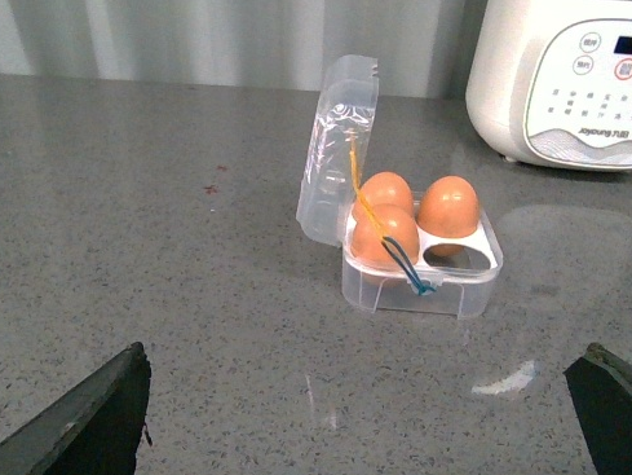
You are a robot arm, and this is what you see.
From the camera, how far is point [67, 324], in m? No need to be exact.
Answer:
Approximately 0.30 metres.
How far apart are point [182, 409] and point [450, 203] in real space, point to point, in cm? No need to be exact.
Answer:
My estimate is 21 centimetres.
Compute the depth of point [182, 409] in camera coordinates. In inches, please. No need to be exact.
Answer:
Maybe 10 inches.
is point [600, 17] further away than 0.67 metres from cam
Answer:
No
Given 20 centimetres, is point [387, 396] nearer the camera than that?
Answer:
No
